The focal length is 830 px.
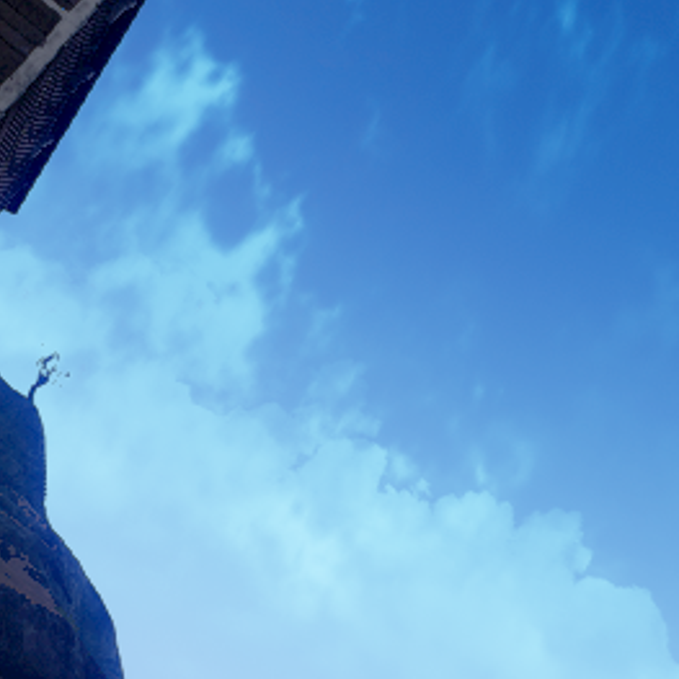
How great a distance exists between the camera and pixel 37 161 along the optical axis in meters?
15.1

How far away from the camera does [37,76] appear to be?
29.3 feet

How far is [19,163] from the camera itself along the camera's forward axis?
535 inches

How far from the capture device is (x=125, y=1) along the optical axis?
36.9 feet

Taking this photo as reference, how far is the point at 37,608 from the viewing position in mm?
29294
